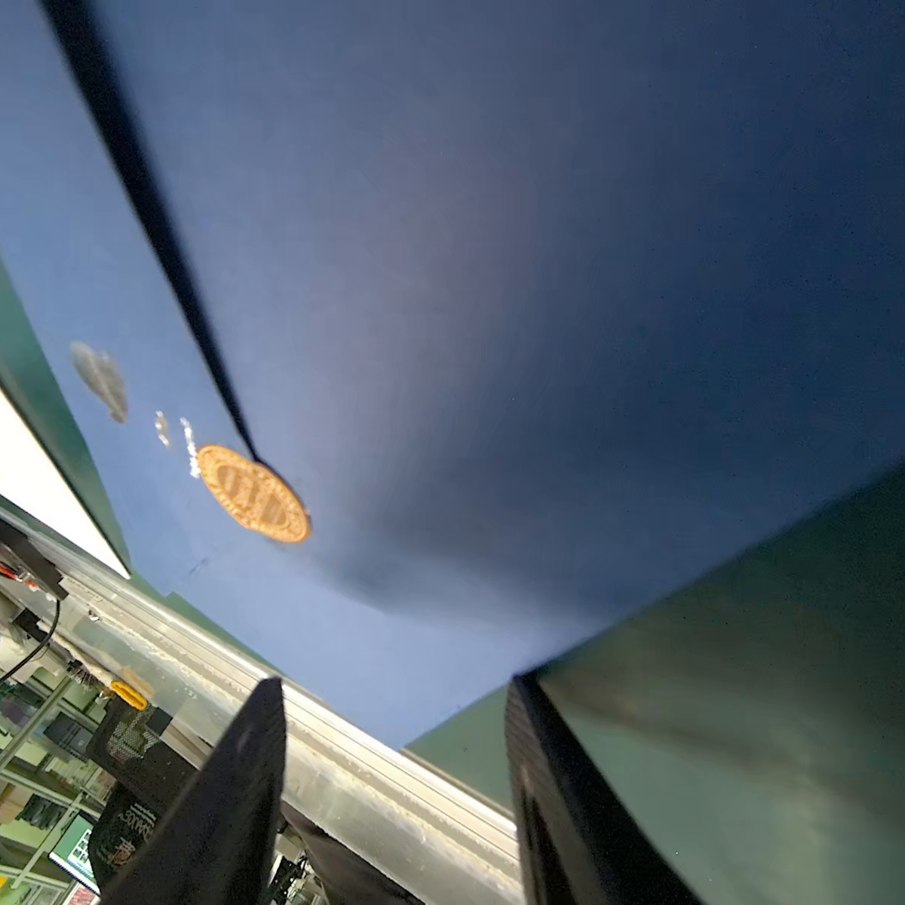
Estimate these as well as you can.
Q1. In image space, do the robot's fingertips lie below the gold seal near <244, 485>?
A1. yes

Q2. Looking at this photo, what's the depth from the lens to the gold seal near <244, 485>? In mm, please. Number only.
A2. 103

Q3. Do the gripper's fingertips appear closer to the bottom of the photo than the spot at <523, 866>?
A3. no

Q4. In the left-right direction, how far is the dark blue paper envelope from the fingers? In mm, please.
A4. 18 right

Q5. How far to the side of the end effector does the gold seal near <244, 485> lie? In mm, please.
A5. 29 left

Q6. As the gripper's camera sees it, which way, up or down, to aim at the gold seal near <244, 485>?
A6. up

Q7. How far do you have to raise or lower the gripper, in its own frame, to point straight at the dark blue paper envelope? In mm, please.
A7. 80 up

